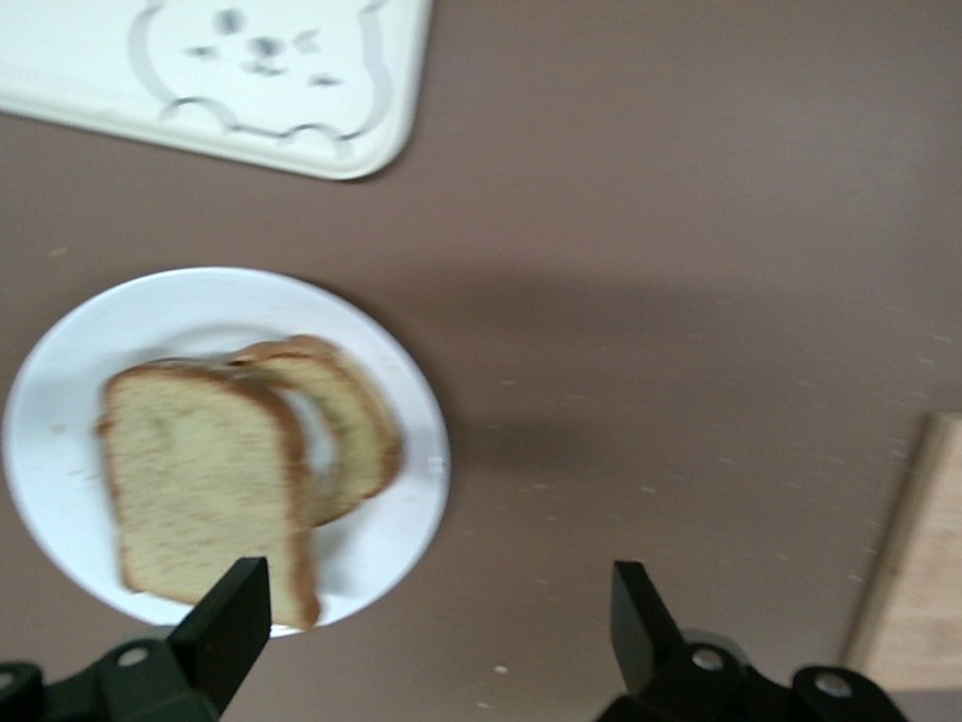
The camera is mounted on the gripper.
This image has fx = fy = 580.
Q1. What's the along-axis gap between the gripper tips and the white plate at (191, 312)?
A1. 14 centimeters

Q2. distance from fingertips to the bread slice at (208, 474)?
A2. 17 centimeters

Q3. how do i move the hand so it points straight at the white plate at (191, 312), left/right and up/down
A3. 14 centimeters left / 7 centimeters up

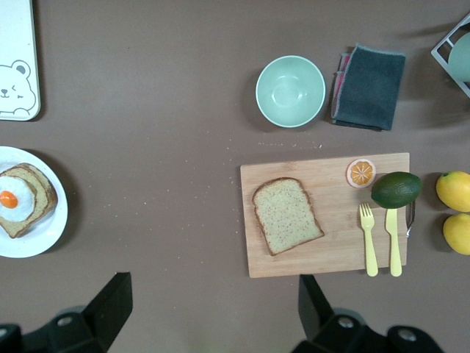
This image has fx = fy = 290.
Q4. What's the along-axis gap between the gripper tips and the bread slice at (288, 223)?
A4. 38 centimeters

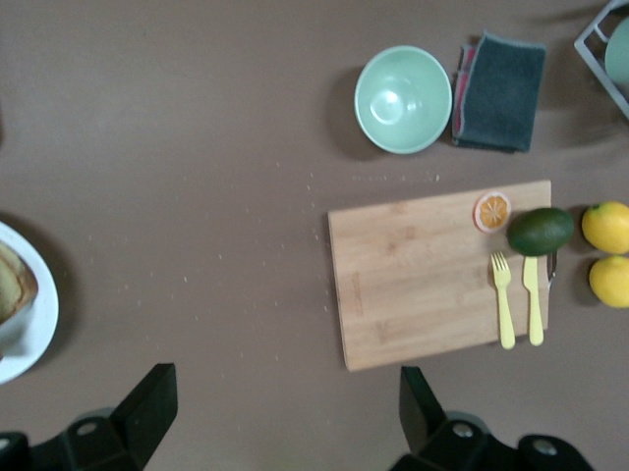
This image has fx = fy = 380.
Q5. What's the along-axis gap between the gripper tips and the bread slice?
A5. 28 centimeters

